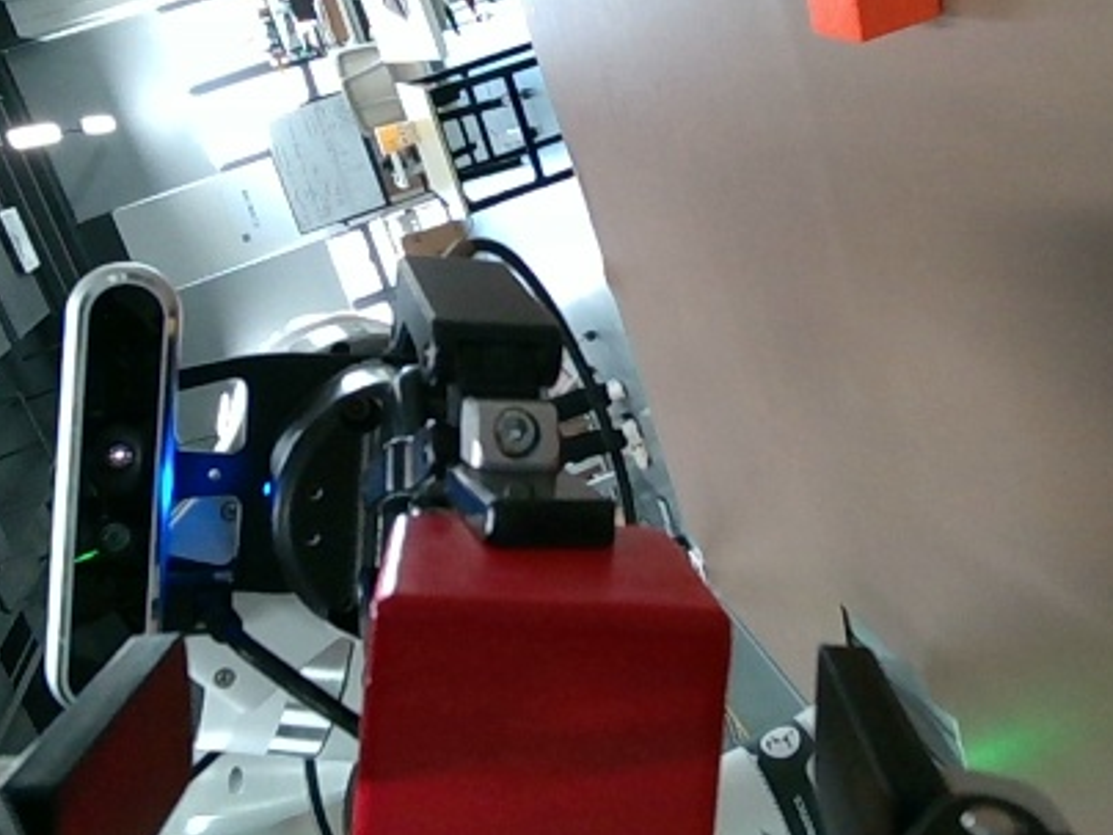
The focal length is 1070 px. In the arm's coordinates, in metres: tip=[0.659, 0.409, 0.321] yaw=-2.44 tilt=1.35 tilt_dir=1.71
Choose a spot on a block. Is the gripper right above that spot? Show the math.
Block: pixel (538, 745)
Where the gripper would land: right of the picture
Gap right in the picture ≈ 0.013 m (measured in the arm's xy plane; from this camera angle, the point appears left of the landing spot)
Gap up in the picture ≈ 0.012 m
Picture right, in the arm's axes = (cos(yaw), sin(yaw)) = (cos(-2.44), sin(-2.44)) = (-0.764, -0.645)
Picture up, in the arm's axes = (-sin(yaw), cos(yaw)) = (0.645, -0.764)
Move = gap right × picture right + gap up × picture up = 0.013 × (-0.764, -0.645) + 0.012 × (0.645, -0.764) = (-0.002, -0.018) m
New position = tip + move = (0.659, 0.409) + (-0.002, -0.018) = (0.657, 0.391) m
Distance to move = √((-0.002)² + (-0.018)²) = 0.018 m
Lined up (within 0.02 m)? 0.018 < 0.02, so yes
